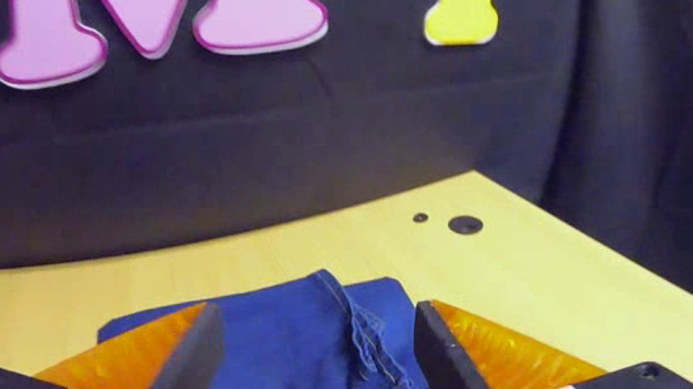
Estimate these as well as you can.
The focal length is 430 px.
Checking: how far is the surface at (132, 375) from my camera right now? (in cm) It's 9.0cm away.
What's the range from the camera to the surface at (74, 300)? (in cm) The surface at (74, 300) sits about 42.7cm away.
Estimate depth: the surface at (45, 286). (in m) Depth: 0.429m.
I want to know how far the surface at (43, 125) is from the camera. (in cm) 30.1cm.
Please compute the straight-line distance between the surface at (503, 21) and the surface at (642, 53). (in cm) About 35.5cm, straight-line.
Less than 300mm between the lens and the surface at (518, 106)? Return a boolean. False
